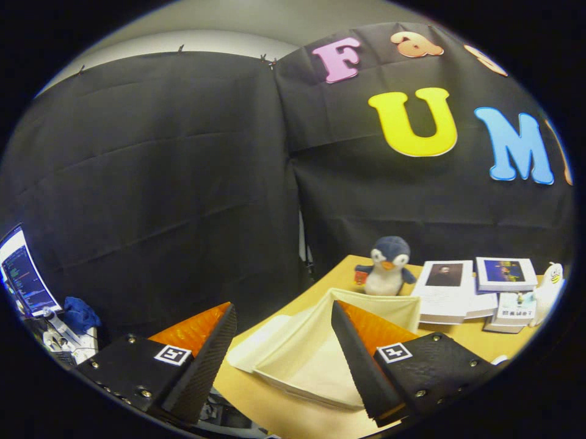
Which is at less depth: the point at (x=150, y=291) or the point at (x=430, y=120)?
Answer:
the point at (x=430, y=120)
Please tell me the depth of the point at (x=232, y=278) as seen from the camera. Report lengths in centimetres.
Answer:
90.2 centimetres
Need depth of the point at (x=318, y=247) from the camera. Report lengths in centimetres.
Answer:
116.1 centimetres
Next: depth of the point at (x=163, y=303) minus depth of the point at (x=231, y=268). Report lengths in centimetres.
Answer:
-23.2 centimetres
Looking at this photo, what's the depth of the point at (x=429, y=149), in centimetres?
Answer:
60.3 centimetres
